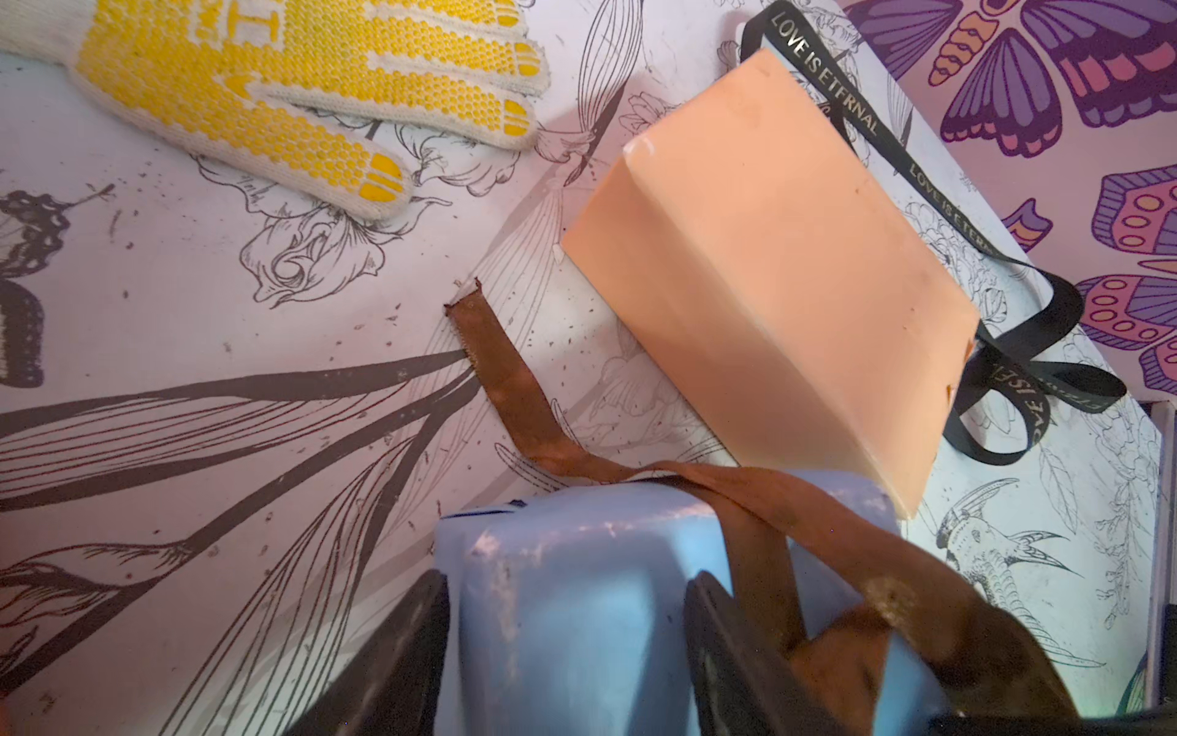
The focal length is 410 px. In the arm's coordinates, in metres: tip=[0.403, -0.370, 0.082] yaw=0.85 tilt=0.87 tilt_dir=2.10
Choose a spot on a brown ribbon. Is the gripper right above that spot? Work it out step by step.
Brown ribbon: at (990, 665)
Going straight down, the gripper lands at: (568, 595)
Offset right in the picture ≈ 0.076 m
Offset up in the picture ≈ -0.011 m
Picture right, in the arm's axes = (cos(yaw), sin(yaw)) = (cos(0.85), sin(0.85)) = (0.660, 0.751)
Picture up, in the arm's axes = (-sin(yaw), cos(yaw)) = (-0.751, 0.660)
Move = offset right × picture right + offset up × picture up = 0.076 × (0.660, 0.751) + (-0.011) × (-0.751, 0.660) = (0.058, 0.050) m
Goal = tip + move = (0.403, -0.370) + (0.058, 0.050) = (0.461, -0.320) m
Length of the move = √(0.058² + 0.050²) = 0.077 m
Lined up (within 0.02 m)? 0.077 ≥ 0.02, so no
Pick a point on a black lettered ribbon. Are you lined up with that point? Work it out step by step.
Black lettered ribbon: at (1003, 369)
Going straight down, the gripper lands at: (568, 595)
Offset right in the picture ≈ 0.347 m
Offset up in the picture ≈ 0.108 m
Picture right, in the arm's axes = (cos(yaw), sin(yaw)) = (cos(0.85), sin(0.85)) = (0.660, 0.751)
Picture up, in the arm's axes = (-sin(yaw), cos(yaw)) = (-0.751, 0.660)
Move = offset right × picture right + offset up × picture up = 0.347 × (0.660, 0.751) + 0.108 × (-0.751, 0.660) = (0.148, 0.332) m
Goal = tip + move = (0.403, -0.370) + (0.148, 0.332) = (0.551, -0.038) m
Length of the move = √(0.148² + 0.332²) = 0.363 m
Lined up (within 0.02 m)? 0.363 ≥ 0.02, so no
